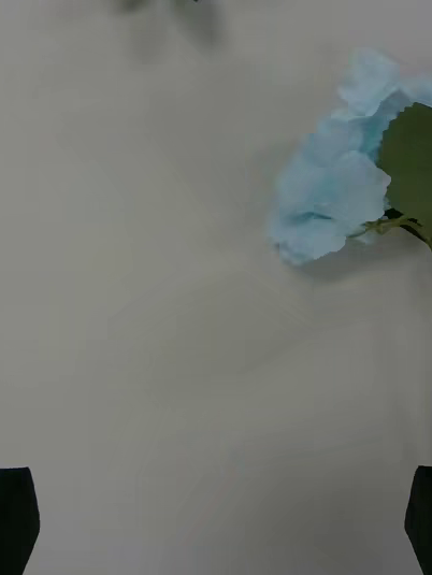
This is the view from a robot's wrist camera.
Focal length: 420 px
- How far is it from point (x=236, y=550) over to point (x=40, y=103)?
(A) 19 cm
(B) 30 cm
- B
- Estimate depth: point (x=236, y=550).
(A) 10 cm
(B) 6 cm
(C) 16 cm
(D) 26 cm
- D
- Looking at this photo, what's the depth of point (x=426, y=423)?
(A) 27 cm
(B) 18 cm
(C) 12 cm
- A
